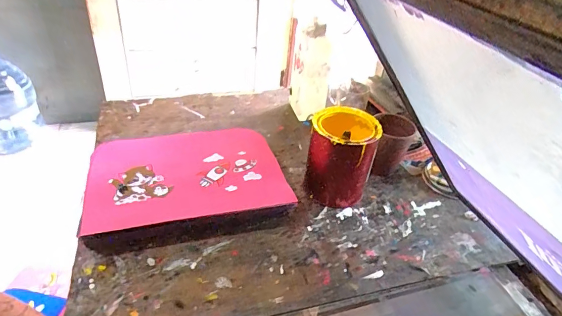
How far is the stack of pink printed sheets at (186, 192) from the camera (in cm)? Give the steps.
Opposite edges: (77, 233), (296, 194)
Real size ≈ 37.3 cm
Size in pixels = √((296 - 77)² + (233 - 194)²) = 222 px
Focal length ≈ 380 px
Distance from the camera = focal length · real size / size in pixels = 380 · 37.3 / 222 = 63.8 cm
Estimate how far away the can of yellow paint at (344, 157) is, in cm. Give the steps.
Opposite edges: (343, 106), (343, 208)
Real size ≈ 17.8 cm
Size in pixels = 208 - 106 = 102 px
Distance from the camera = focal length · real size / size in pixels = 380 · 17.8 / 102 = 66.3 cm
